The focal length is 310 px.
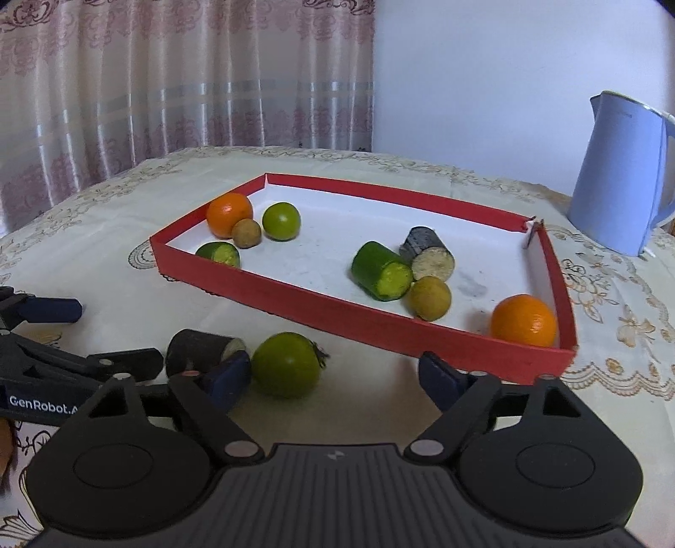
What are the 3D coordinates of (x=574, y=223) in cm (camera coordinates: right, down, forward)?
(36.9, -9.0, 38.1)

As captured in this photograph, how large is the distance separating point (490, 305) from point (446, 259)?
5.0cm

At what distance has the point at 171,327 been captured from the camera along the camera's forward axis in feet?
0.64

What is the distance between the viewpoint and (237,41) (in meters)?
0.77

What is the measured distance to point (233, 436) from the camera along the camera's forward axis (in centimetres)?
6.1

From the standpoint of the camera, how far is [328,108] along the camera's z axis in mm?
1138

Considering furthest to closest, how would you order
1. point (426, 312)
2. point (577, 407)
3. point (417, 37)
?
point (417, 37), point (426, 312), point (577, 407)

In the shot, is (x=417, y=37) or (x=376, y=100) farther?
(x=376, y=100)

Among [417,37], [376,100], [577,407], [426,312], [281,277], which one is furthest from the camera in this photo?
[376,100]

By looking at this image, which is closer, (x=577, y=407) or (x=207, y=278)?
(x=577, y=407)

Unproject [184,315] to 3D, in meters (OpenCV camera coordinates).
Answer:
(-0.108, 0.024, 0.207)

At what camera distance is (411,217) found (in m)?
0.32

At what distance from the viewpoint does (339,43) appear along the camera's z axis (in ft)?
3.26

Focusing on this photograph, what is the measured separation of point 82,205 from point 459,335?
23.31 inches

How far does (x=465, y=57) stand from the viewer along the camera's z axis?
0.84 metres

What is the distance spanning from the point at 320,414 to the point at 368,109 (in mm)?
1349

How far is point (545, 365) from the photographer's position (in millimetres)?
144

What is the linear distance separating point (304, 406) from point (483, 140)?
44.06 inches

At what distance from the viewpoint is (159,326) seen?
196 mm

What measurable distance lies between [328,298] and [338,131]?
123.3cm

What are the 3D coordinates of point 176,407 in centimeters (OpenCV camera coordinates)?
(-4.4, 3.5, 7.4)

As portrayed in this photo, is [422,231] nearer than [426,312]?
No

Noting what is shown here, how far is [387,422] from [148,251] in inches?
10.89
